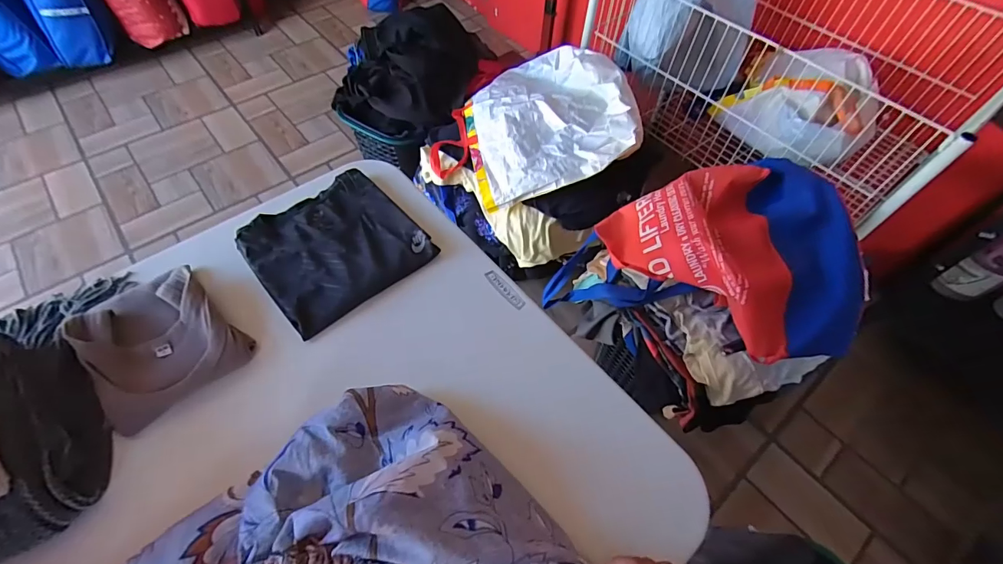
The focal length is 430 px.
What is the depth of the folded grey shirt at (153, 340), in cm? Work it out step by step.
Edges: (113, 431), (254, 340)
Actual span ≈ 20.9 cm
Apparent span = √((254 − 113)² + (431 − 340)²) = 168 px
Depth = focal length × actual span ÷ apparent span = 430 × 20.9 ÷ 168 = 53.5 cm
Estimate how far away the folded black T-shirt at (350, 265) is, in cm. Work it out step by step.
Edges: (266, 292), (399, 206)
Actual span ≈ 23.5 cm
Apparent span = √((399 − 266)² + (292 − 206)²) = 158 px
Depth = focal length × actual span ÷ apparent span = 430 × 23.5 ÷ 158 = 64.0 cm
